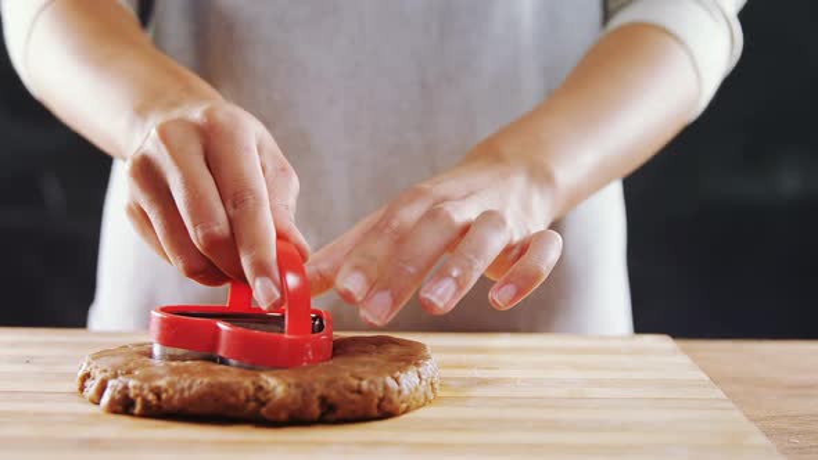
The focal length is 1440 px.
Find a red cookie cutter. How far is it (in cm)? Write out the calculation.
Pixel: (248, 326)
Edges: (151, 338), (330, 316)
Span in pixels = √((330 − 151)² + (338 − 316)²) = 180 px
Real span ≈ 7.6 cm
Distance = focal length × real span ÷ span in pixels = 1440 × 7.6 ÷ 180 = 60.8 cm
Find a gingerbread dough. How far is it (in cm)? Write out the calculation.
Pixel: (266, 391)
Edges: (78, 388), (438, 380)
Span in pixels = √((438 − 78)² + (388 − 380)²) = 360 px
Real span ≈ 14.5 cm
Distance = focal length × real span ÷ span in pixels = 1440 × 14.5 ÷ 360 = 58.0 cm
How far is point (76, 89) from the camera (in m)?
0.753
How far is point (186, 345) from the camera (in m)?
0.616
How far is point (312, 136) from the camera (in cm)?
83.6
